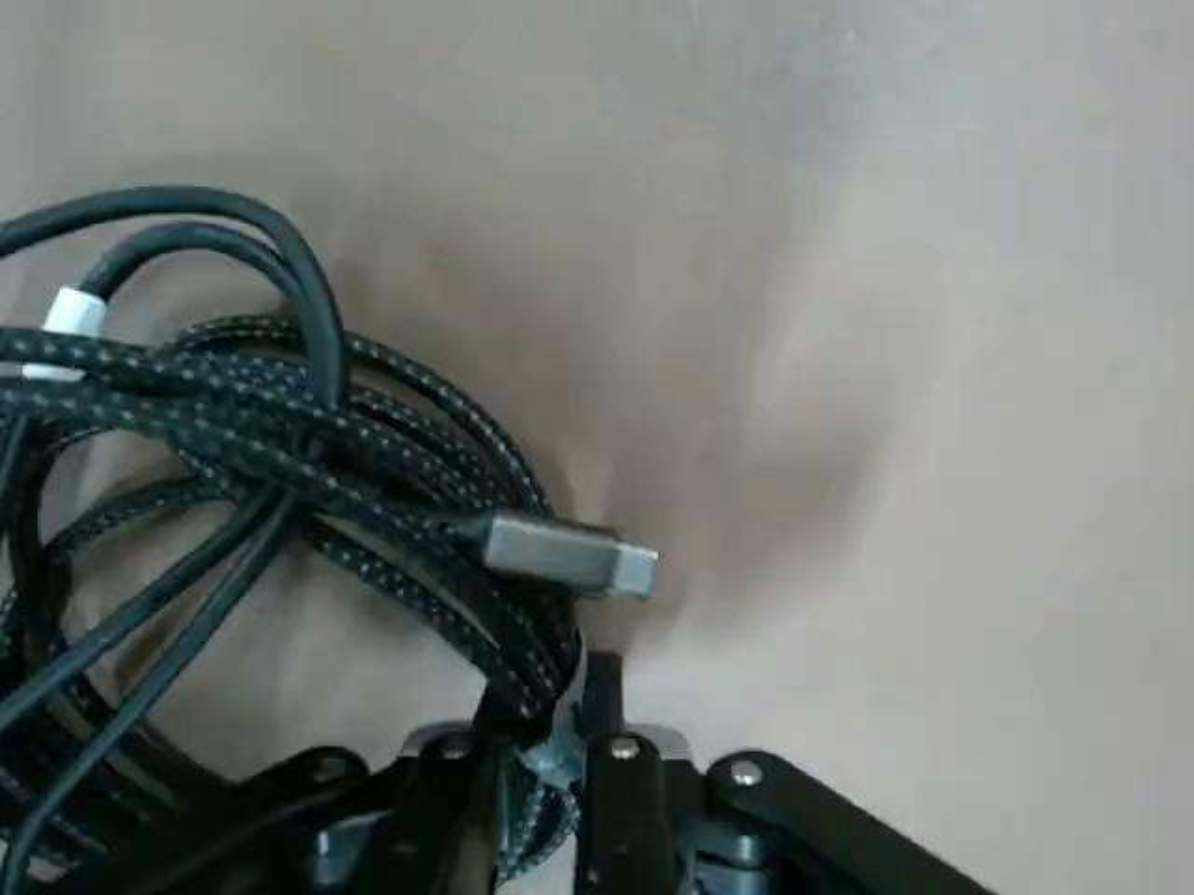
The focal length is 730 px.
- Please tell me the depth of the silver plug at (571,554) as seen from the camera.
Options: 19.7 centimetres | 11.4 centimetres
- 11.4 centimetres
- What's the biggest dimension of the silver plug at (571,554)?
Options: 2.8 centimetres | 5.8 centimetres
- 2.8 centimetres
